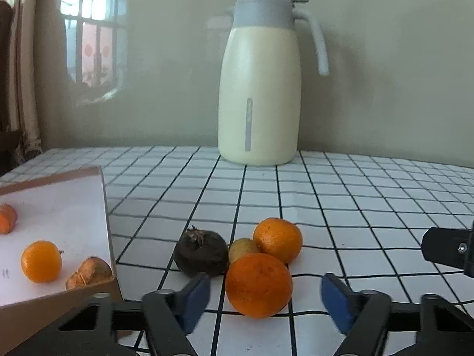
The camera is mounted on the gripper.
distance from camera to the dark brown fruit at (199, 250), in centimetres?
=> 20 centimetres.
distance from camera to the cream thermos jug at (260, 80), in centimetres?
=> 38 centimetres.
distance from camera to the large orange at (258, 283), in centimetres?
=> 16 centimetres.
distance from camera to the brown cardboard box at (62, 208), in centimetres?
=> 27 centimetres.
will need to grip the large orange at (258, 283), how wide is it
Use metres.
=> 0.04 metres.
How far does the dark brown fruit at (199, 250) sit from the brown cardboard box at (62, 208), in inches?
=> 8 inches.
